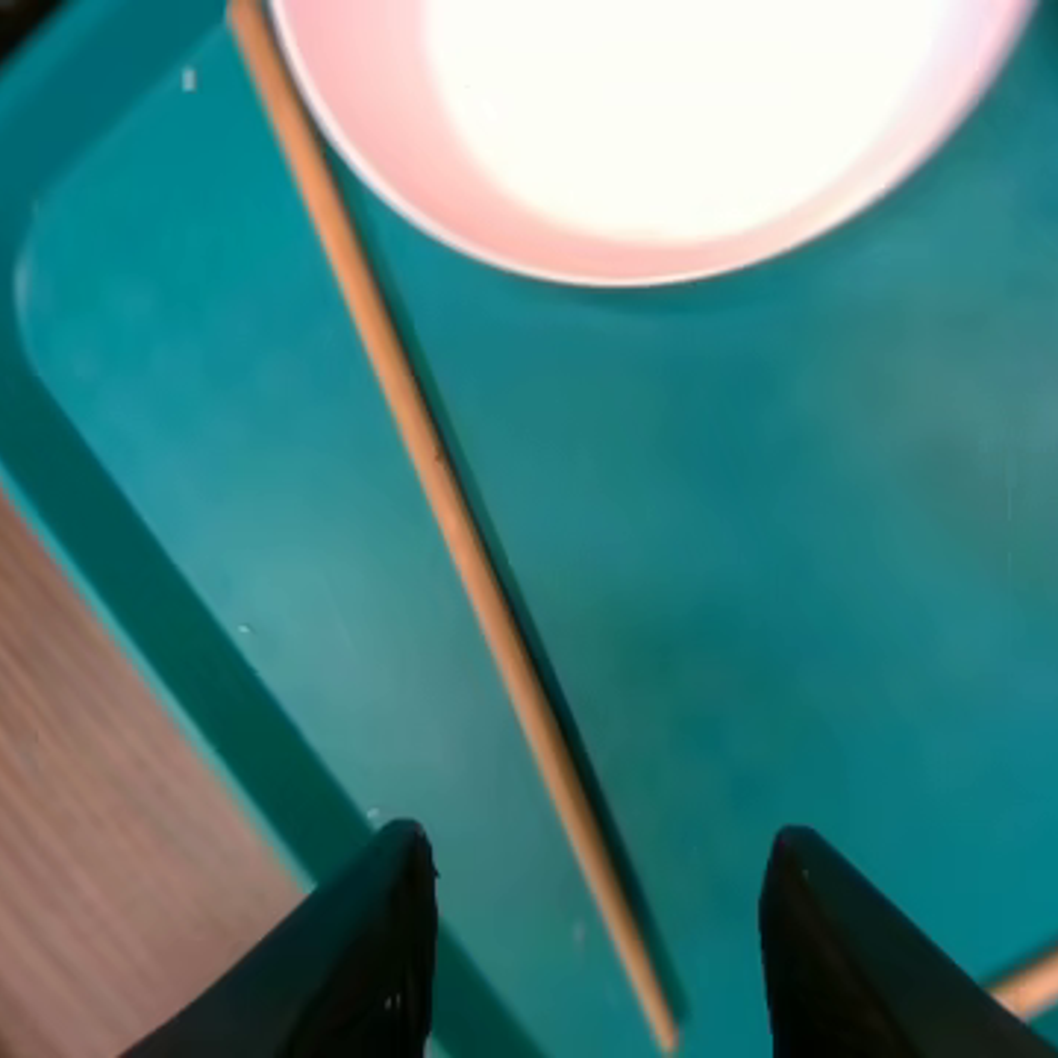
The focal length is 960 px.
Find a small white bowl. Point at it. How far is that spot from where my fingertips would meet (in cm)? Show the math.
Where the fingertips would meet: pixel (592, 875), depth ~ 9.5 cm
Small white bowl: pixel (618, 142), depth ~ 18.3 cm
Forward = object depth - fingertip depth = 18.3 - 9.5 = 8.8 cm
Right of the fingertips ~ 0.5 cm
Down from the fingertips ~ -10.8 cm
Straight-line distance = sqrt(forward**2 + right**2 + down**2) = sqrt(8.8**2 + 0.5**2 + (-10.8)**2) = 13.9 cm
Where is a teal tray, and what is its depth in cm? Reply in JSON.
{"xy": [1009, 512], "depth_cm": 18.9}
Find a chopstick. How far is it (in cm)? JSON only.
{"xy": [495, 606], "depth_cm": 20.9}
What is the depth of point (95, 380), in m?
0.217
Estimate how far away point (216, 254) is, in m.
0.209
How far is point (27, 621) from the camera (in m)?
0.230
